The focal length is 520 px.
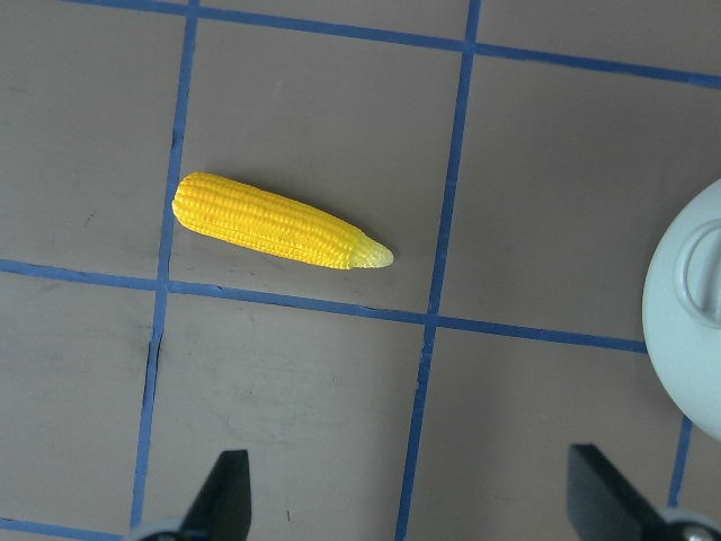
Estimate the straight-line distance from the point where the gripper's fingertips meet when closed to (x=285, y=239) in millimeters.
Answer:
279

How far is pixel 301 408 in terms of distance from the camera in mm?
467

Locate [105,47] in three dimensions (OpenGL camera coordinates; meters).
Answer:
(-0.226, 0.193, -0.452)

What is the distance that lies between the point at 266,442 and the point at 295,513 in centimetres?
7.0

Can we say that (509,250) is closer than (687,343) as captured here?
No

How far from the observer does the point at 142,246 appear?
46.1 cm

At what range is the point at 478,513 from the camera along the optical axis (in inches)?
18.47

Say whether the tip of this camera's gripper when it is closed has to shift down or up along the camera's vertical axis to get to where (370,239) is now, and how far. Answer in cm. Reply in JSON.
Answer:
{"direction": "up", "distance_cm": 8.3}

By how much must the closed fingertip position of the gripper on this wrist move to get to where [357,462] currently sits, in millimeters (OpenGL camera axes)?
(-19, -115, -308)

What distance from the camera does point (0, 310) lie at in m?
0.465

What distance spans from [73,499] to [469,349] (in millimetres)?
384

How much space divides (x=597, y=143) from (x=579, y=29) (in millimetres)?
98

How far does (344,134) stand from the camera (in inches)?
17.88

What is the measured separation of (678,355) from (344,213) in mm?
284

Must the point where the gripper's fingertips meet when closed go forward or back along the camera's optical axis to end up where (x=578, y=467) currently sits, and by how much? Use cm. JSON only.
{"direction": "back", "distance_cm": 2.3}

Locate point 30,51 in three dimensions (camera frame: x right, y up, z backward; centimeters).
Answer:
(-29.2, 19.1, -45.2)

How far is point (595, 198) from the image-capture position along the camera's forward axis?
0.454 metres

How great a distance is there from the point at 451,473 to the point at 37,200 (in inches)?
17.36

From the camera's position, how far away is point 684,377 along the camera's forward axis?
0.384 meters

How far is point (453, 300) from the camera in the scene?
0.460m

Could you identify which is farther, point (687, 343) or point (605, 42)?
point (605, 42)

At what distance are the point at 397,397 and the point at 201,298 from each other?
19.5 cm

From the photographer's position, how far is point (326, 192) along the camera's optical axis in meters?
0.457

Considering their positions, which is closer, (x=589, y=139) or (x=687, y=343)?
(x=687, y=343)

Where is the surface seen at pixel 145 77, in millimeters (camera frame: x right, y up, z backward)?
(-191, 167, -453)
